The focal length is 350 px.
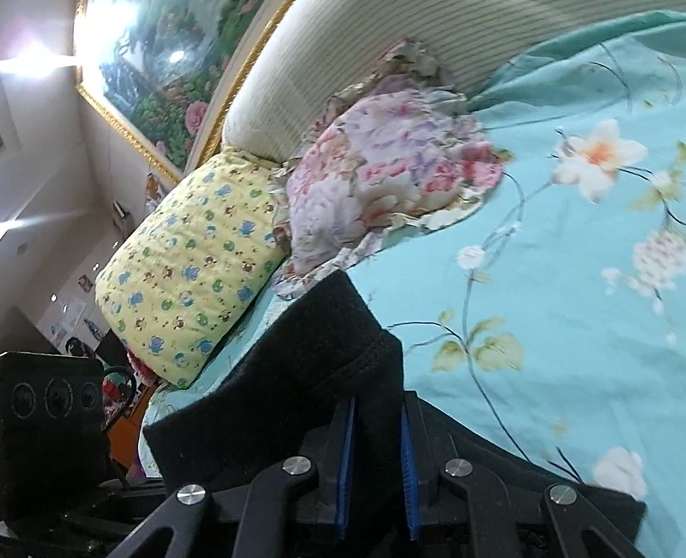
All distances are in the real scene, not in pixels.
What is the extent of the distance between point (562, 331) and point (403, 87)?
0.41 meters

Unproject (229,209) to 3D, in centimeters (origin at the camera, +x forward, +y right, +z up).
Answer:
(72.8, -25.0, 15.5)

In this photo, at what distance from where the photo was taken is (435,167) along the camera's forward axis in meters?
0.41

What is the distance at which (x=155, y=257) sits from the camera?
69.5cm

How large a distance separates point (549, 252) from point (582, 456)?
0.17m

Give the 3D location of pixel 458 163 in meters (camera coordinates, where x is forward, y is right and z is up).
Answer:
(0.408, 0.144, 0.150)

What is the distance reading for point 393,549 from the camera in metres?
0.11

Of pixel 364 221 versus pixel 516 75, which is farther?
pixel 364 221

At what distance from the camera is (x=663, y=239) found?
0.15 metres

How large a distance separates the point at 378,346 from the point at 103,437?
181mm

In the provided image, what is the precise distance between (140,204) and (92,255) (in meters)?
1.02

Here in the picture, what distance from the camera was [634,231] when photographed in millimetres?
177

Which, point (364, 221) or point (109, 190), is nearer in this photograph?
point (364, 221)

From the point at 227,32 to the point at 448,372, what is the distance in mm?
1030

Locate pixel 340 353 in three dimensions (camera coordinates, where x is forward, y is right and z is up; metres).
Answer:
(0.122, -0.001, -0.027)

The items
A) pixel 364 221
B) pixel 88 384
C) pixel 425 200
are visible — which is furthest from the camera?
pixel 364 221

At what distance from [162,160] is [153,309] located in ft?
3.71

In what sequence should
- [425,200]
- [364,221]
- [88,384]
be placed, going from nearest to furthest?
[88,384] → [425,200] → [364,221]

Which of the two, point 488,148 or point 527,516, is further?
point 488,148

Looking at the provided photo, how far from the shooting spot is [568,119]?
0.30 metres

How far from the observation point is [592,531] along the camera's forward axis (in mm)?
41

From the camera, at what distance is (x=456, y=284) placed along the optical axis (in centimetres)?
30.9

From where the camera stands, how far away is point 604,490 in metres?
0.10
